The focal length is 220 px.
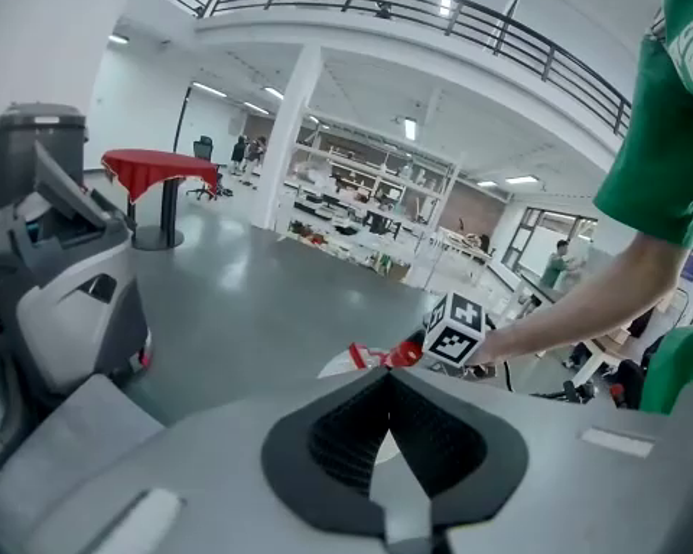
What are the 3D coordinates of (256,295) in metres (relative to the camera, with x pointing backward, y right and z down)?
(-1.724, -0.710, 0.143)

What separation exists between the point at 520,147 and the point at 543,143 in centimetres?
60.2

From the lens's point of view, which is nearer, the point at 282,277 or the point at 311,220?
the point at 282,277

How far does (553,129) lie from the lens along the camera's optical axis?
152.6cm

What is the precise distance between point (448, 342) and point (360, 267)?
105.02 inches

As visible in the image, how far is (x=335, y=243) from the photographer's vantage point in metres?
3.495

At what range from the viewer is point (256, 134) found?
5.671m

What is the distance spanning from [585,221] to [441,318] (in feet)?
20.518

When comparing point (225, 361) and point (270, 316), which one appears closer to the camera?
point (225, 361)

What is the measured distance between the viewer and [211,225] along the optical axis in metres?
2.616

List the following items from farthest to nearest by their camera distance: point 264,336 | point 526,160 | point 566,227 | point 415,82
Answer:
point 566,227 > point 526,160 > point 415,82 > point 264,336

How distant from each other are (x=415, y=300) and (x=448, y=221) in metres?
4.744

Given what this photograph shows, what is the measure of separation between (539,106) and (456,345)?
311.0 cm

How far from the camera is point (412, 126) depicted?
3.550m

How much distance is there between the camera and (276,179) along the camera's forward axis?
264.6 centimetres

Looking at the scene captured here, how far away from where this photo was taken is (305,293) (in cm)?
197.1

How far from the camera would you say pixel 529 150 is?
2745 mm

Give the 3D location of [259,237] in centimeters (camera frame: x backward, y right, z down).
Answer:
(-276.9, -112.1, -49.2)

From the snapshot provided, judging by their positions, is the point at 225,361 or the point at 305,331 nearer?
the point at 225,361

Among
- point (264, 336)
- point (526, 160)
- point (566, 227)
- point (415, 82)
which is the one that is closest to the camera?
point (264, 336)

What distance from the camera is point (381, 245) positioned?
297.2cm

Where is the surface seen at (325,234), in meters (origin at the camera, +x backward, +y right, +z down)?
(-3.458, -0.338, -0.667)

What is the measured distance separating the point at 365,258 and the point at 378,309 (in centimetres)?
137.1
